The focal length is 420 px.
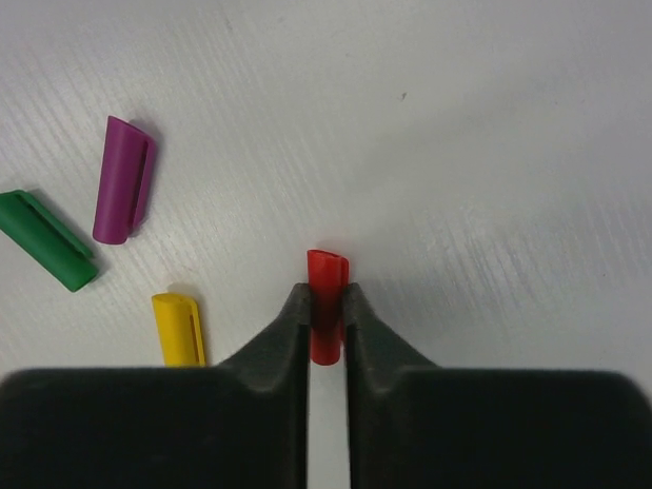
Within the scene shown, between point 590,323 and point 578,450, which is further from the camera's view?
point 590,323

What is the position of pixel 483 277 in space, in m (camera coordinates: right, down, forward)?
(0.056, 0.012, 0.146)

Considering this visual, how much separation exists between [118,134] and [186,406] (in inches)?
4.80

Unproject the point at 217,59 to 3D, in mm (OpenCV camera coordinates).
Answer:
(-35, -60, 134)

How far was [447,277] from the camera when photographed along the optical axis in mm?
147

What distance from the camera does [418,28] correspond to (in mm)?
130

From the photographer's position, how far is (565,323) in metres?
0.15

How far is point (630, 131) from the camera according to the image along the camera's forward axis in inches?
5.25

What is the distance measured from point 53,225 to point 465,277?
14.7 cm

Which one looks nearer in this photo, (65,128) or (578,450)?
(578,450)

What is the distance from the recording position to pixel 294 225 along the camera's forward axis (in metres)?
0.14

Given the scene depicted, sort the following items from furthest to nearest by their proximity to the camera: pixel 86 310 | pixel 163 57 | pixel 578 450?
pixel 86 310
pixel 163 57
pixel 578 450

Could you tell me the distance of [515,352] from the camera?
0.15m

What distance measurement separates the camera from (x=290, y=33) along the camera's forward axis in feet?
0.43

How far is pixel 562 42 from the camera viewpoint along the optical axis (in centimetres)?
12.9

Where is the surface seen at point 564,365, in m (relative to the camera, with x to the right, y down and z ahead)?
(0.089, 0.045, 0.152)

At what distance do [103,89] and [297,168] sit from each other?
0.228 ft

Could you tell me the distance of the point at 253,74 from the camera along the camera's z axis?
135mm

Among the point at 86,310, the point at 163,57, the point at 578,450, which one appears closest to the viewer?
the point at 578,450

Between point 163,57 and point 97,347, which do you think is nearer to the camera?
point 163,57

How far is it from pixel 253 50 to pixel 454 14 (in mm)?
64

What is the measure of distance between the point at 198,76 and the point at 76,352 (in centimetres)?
11.4

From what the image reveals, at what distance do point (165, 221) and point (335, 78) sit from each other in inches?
3.00
